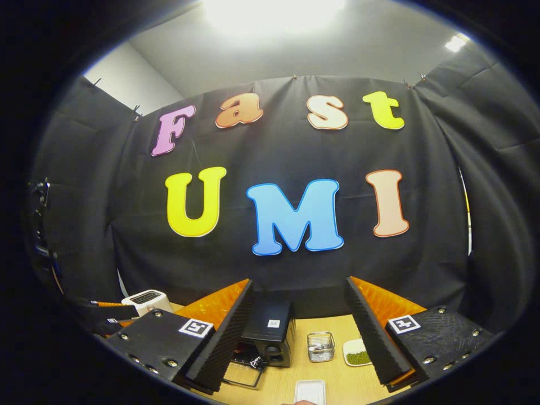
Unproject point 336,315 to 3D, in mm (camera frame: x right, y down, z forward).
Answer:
(256, 541, 574)

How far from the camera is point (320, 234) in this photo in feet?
2.098

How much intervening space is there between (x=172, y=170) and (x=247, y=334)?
0.775 metres

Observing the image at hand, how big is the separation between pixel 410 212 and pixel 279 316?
673 mm

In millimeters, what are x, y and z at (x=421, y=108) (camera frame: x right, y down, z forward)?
(780, -599, 573)

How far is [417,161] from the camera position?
58.6cm

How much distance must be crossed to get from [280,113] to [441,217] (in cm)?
90.4

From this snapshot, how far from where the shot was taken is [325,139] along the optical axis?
682mm

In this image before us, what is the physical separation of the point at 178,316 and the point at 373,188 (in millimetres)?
738

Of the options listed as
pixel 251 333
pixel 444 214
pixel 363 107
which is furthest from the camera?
pixel 363 107

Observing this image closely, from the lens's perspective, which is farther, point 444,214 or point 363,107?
point 363,107

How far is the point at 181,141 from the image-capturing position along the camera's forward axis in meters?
0.761

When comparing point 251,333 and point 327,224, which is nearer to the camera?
point 251,333

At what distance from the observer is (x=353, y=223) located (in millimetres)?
625

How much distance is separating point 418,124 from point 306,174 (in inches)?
26.96

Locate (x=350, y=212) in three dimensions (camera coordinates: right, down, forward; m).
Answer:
(0.305, 0.042, 0.632)

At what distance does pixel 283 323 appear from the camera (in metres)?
0.364

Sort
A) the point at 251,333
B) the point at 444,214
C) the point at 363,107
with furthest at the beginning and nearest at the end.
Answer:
the point at 363,107 > the point at 444,214 > the point at 251,333

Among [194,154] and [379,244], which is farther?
[194,154]

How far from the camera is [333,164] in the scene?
66.5cm

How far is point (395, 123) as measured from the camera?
24.83 inches

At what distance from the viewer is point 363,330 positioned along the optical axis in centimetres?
7.1

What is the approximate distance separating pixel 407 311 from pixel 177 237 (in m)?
0.804
